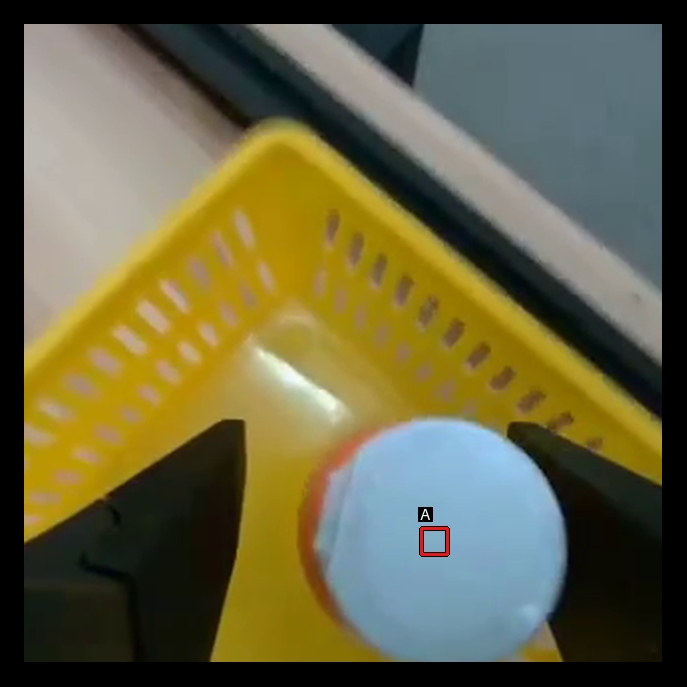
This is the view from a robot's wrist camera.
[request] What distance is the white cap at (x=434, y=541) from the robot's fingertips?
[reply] 1.5in
